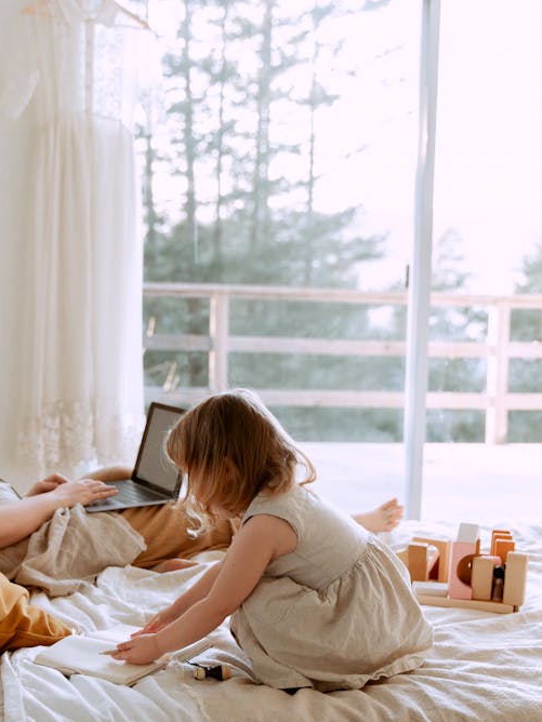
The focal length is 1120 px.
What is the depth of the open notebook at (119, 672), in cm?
186.5
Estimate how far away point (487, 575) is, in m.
2.271
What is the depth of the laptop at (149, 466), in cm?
299.0
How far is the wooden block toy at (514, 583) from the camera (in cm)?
223.4
